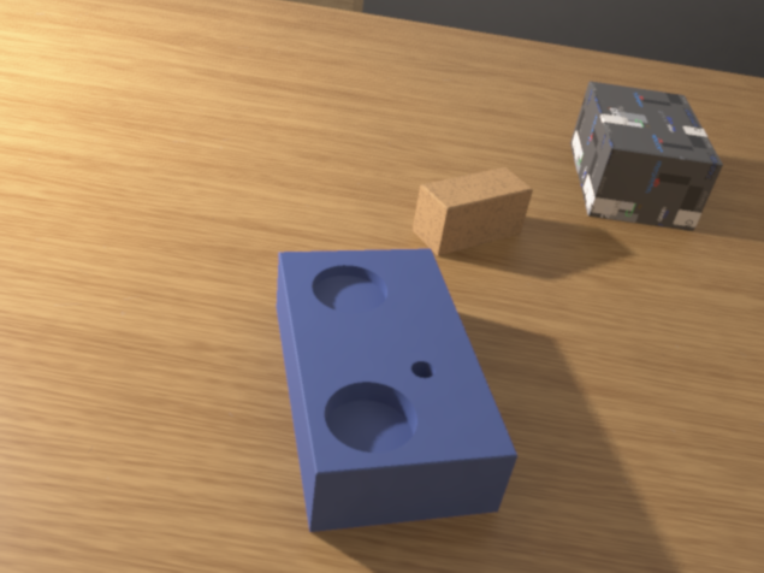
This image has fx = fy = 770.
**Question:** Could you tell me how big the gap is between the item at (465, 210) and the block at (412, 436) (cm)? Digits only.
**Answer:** 4.0

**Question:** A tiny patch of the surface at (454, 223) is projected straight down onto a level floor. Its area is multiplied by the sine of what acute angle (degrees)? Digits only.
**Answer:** 0

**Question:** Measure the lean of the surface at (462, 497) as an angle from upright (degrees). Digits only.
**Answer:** 0

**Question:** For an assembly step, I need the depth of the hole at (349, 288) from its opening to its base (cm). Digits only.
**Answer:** 0.6

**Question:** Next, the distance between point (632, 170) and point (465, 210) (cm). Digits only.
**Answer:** 11.0

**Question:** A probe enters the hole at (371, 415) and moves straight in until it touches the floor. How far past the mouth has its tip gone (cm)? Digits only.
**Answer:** 1.0

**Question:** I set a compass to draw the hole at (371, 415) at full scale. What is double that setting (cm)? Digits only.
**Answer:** 3.3

